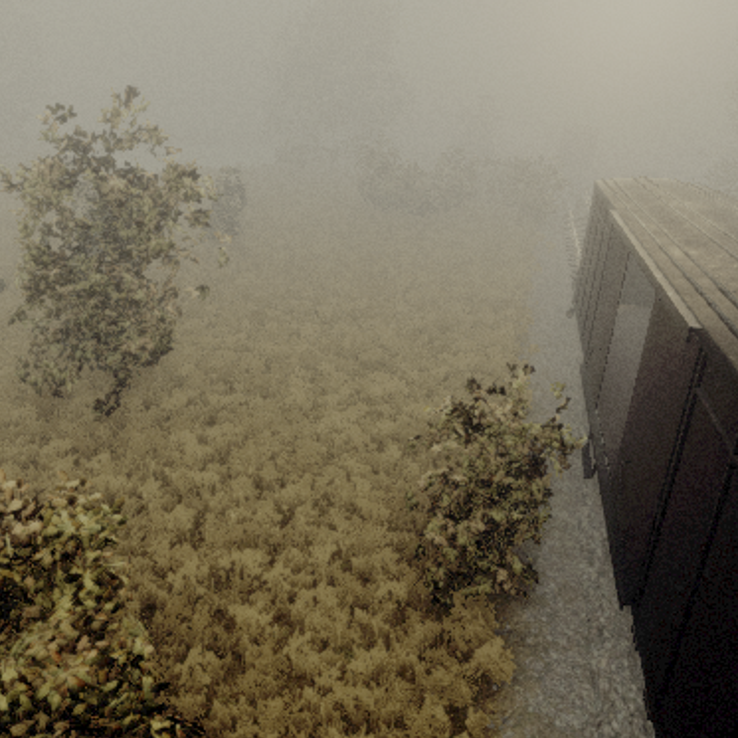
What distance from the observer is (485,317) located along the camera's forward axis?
2152cm

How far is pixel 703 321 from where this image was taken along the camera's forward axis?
651cm

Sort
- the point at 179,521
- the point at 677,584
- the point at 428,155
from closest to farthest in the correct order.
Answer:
the point at 677,584 < the point at 179,521 < the point at 428,155

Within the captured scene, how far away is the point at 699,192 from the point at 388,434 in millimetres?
9354

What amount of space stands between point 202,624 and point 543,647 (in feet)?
15.3

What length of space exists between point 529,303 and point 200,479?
15481mm

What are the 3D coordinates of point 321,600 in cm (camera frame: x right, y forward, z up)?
(-71, 965, -337)

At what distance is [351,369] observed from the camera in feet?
57.4

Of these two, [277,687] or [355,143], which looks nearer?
[277,687]

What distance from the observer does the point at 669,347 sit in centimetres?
763

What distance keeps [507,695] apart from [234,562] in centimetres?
448

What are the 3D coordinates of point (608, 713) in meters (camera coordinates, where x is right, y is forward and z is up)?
(2.89, 8.08, -4.13)

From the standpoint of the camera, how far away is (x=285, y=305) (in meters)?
21.9

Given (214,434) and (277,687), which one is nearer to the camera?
(277,687)

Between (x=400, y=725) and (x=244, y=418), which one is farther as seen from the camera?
(x=244, y=418)

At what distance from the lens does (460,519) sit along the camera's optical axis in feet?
31.8

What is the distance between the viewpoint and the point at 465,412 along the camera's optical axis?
361 inches

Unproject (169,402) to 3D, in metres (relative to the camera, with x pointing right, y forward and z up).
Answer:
(-4.48, 14.24, -0.71)

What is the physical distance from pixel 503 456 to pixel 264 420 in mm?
6616

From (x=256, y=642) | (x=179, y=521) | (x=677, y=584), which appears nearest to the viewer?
(x=677, y=584)

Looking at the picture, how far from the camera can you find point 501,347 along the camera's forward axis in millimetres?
19275

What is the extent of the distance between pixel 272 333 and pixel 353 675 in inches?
475
